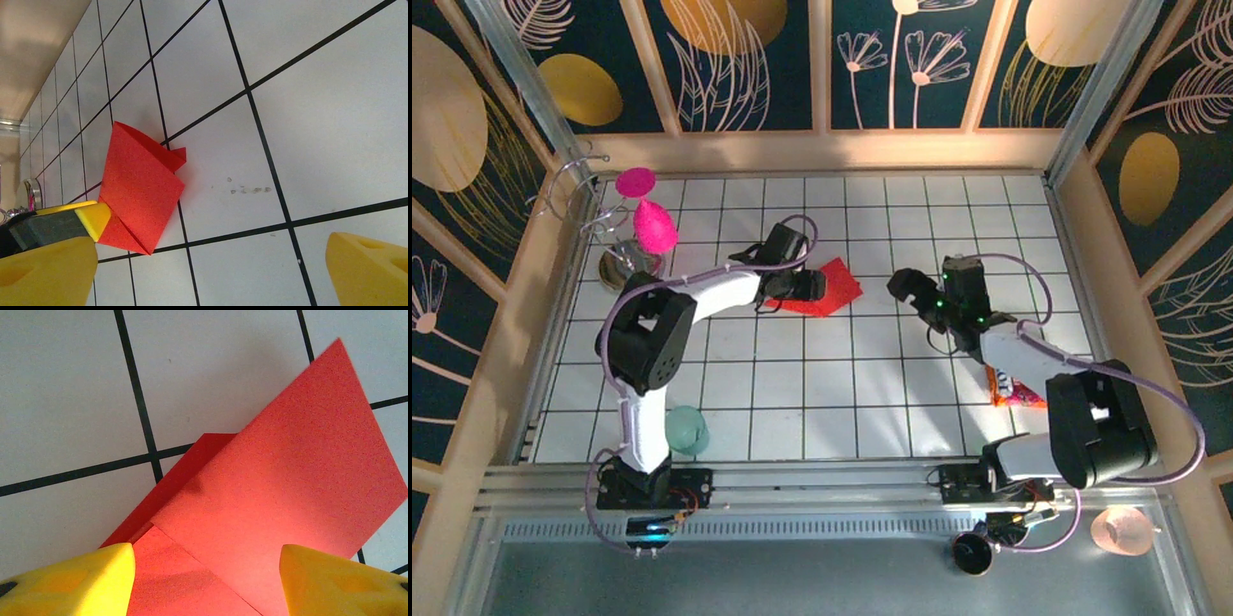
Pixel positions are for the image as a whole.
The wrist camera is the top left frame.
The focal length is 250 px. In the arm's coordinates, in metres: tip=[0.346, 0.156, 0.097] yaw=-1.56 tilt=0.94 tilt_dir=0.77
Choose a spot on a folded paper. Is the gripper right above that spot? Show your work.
Folded paper: at (140, 188)
Going straight down, the gripper lands at: (304, 226)
Gap right in the image ≈ -0.148 m
Gap up in the image ≈ 0.029 m
Image right, in the arm's axes = (cos(yaw), sin(yaw)) = (cos(-1.56), sin(-1.56)) = (0.011, -1.000)
Image up, in the arm's axes = (-sin(yaw), cos(yaw)) = (1.000, 0.011)
Move = gap right · image right + gap up · image up = -0.148 · (0.011, -1.000) + 0.029 · (1.000, 0.011) = (0.027, 0.148) m
Goal = tip + move = (0.346, 0.156) + (0.027, 0.148) = (0.373, 0.304) m
Distance to move = √(0.027² + 0.148²) = 0.150 m
Lined up (within 0.02 m)? 0.150 ≥ 0.02, so no
